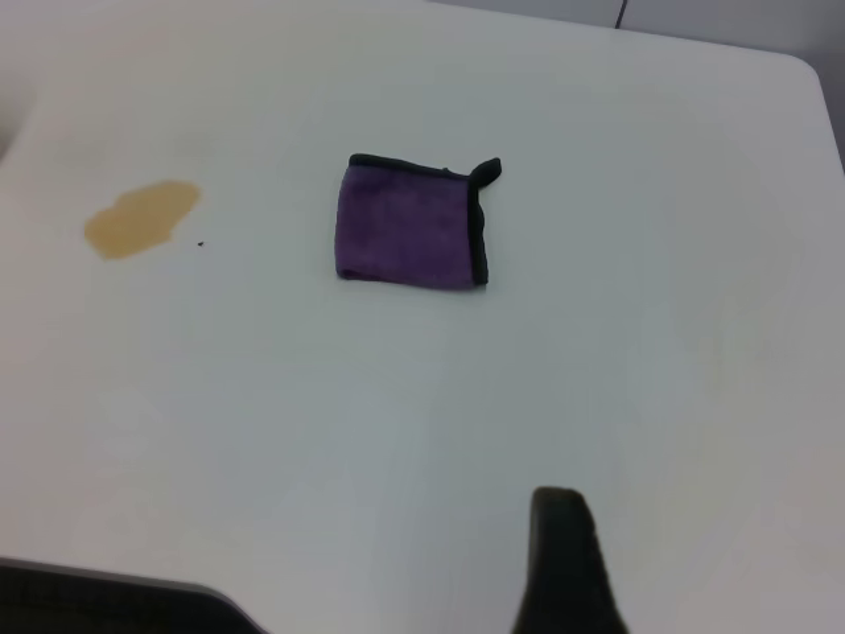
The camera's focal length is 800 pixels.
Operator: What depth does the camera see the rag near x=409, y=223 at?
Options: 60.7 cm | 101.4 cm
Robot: 60.7 cm
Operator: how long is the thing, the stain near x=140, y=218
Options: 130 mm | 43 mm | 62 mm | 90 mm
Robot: 90 mm
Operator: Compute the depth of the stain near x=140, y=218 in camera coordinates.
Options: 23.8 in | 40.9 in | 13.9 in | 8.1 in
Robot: 23.8 in
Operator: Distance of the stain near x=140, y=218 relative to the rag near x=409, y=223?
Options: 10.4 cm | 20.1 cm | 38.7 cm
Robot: 20.1 cm
